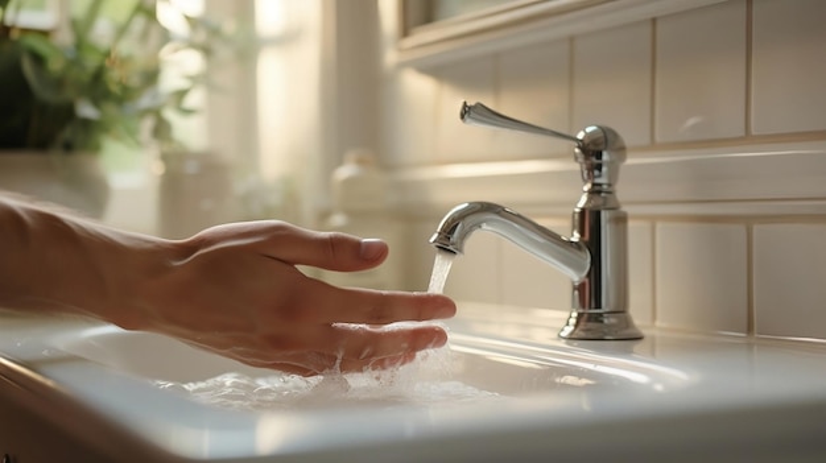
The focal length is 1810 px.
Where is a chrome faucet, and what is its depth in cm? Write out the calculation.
Pixel: (583, 243)
Edges: (480, 103), (636, 338)
Apparent size = sqrt((636 - 480)**2 + (338 - 103)**2) = 282 px
Actual size ~ 16.9 cm
Depth = focal length * actual size / apparent size = 1810 * 16.9 / 282 = 108.5 cm
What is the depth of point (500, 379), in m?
1.05
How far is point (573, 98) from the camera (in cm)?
120.1
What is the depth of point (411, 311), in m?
0.98
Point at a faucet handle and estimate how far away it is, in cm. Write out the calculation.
Pixel: (587, 143)
Edges: (462, 107), (622, 162)
Apparent size = sqrt((622 - 462)**2 + (162 - 107)**2) = 169 px
Actual size ~ 10.1 cm
Depth = focal length * actual size / apparent size = 1810 * 10.1 / 169 = 108.2 cm
